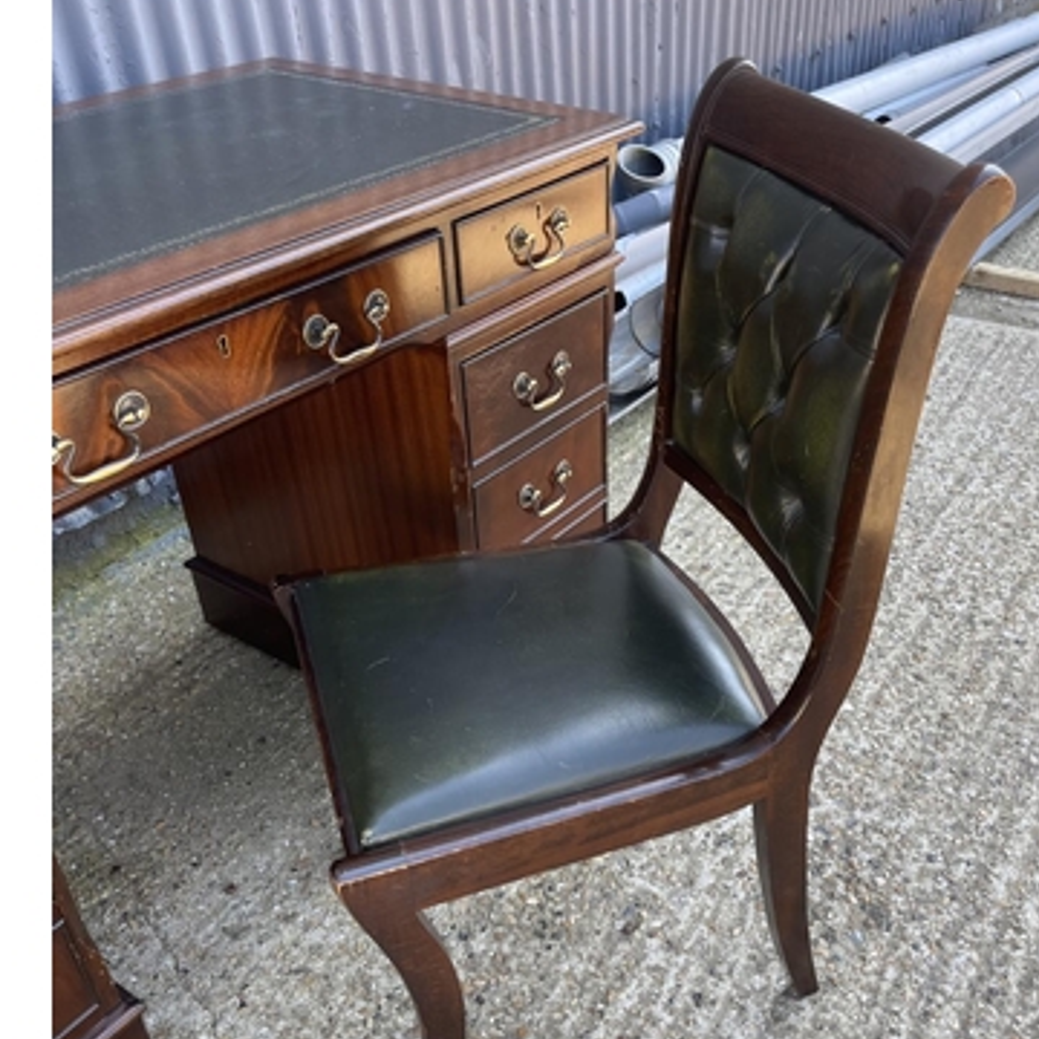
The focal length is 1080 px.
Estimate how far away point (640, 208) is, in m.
2.555
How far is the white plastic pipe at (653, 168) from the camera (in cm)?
257.0
